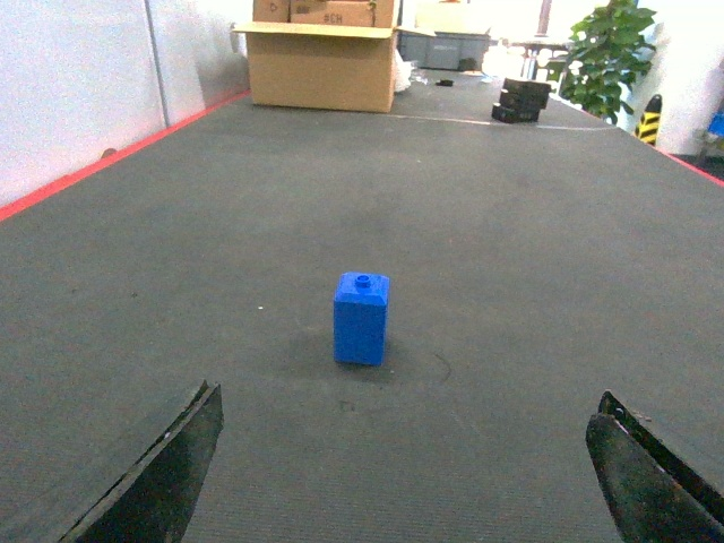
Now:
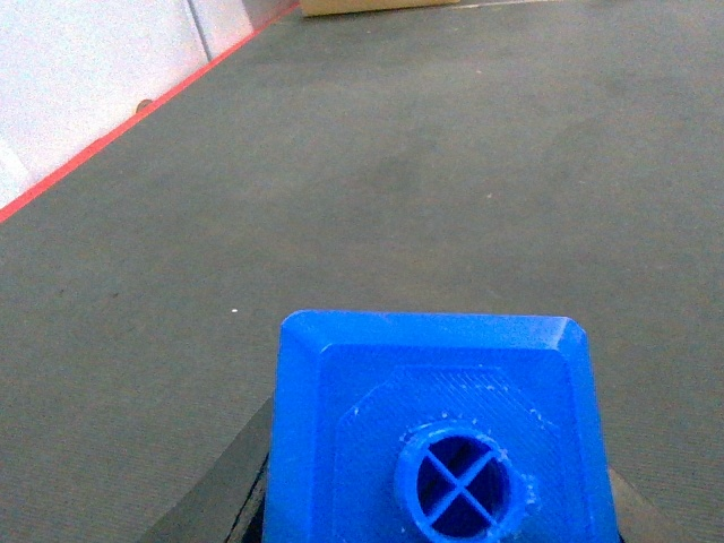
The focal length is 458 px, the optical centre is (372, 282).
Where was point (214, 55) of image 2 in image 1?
[171, 123]
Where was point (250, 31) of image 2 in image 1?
[203, 108]
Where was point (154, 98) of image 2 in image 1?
[119, 149]
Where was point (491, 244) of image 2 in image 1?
[460, 270]
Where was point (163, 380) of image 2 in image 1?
[209, 355]
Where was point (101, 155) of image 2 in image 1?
[75, 188]
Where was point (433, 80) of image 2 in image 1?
[383, 163]
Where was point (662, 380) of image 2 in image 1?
[596, 348]
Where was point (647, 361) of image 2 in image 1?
[584, 338]
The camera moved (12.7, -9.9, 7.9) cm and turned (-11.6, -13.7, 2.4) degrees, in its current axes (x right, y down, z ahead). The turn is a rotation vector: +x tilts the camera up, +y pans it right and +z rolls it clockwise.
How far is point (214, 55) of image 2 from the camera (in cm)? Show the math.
Same point in image 1: (171, 123)
Lens distortion: small
Without the rotation = (171, 123) rotated by (11.6, 13.7, -2.4) degrees = (271, 34)
Parallax in x = 271 - 214 = 57 px
Pixels from centre = 271 - 372 = -101 px
Depth = (focal length * move right - pixels from centre * move ahead) / parallax = (458 * 12.7 - (-101) * 7.9) / 57 = (5816.6 - (-797.9)) / 57 = 6614.5 / 57 = 116.0 cm
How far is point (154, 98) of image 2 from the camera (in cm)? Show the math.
Same point in image 1: (119, 149)
Lens distortion: small
Without the rotation = (119, 149) rotated by (11.6, 13.7, -2.4) degrees = (227, 69)
Parallax in x = 227 - 154 = 73 px
Pixels from centre = 227 - 372 = -145 px
Depth = (focal length * move right - pixels from centre * move ahead) / parallax = (458 * 12.7 - (-145) * 7.9) / 73 = (5816.6 - (-1145.5)) / 73 = 6962.1 / 73 = 95.4 cm
